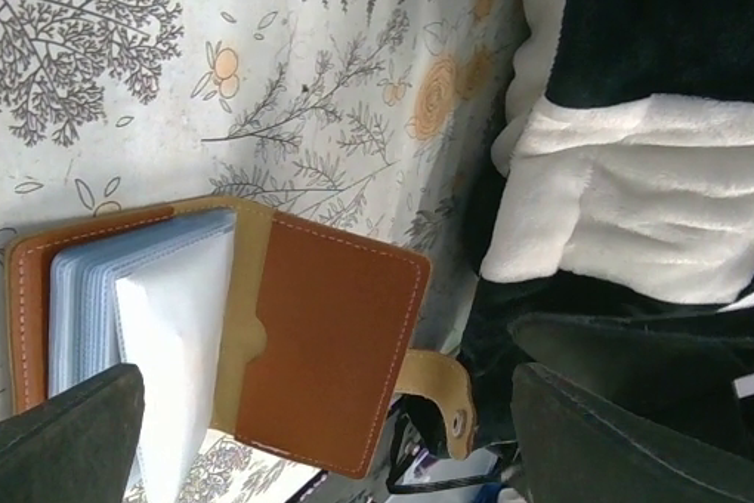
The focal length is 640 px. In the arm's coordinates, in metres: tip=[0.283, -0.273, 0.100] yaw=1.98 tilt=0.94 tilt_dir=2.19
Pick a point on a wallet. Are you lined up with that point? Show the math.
Wallet: pixel (324, 287)
Spot straight below the gripper: (131, 257)
Error right in the picture ~ 0.055 m
Error up in the picture ~ -0.036 m
Picture right, in the arm's axes = (cos(yaw), sin(yaw)) = (cos(1.98), sin(1.98)) = (-0.398, 0.917)
Picture up, in the arm's axes = (-sin(yaw), cos(yaw)) = (-0.917, -0.398)
Move = error right * picture right + error up * picture up = 0.055 * (-0.398, 0.917) + (-0.036) * (-0.917, -0.398) = (0.011, 0.065) m
New position = tip + move = (0.283, -0.273) + (0.011, 0.065) = (0.294, -0.208) m
Distance to move = sqrt(0.011**2 + 0.065**2) = 0.066 m
Lined up (within 0.02 m)? 0.066 >= 0.02, so no
